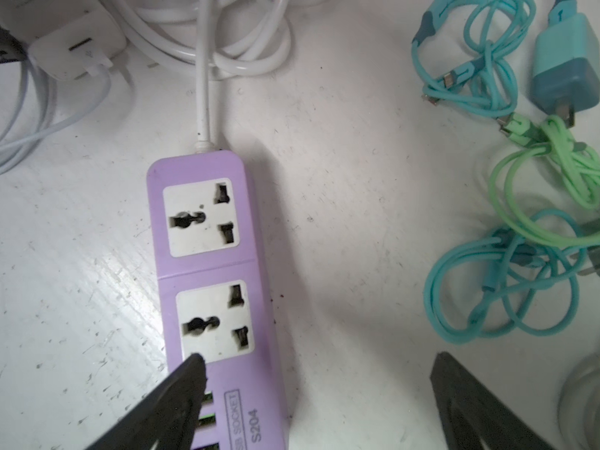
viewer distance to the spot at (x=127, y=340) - 16 centimetres
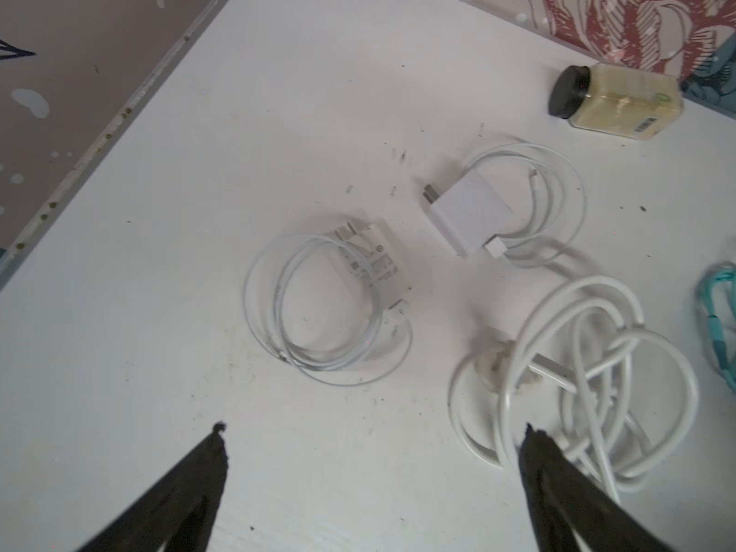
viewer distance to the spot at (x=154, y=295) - 24 centimetres
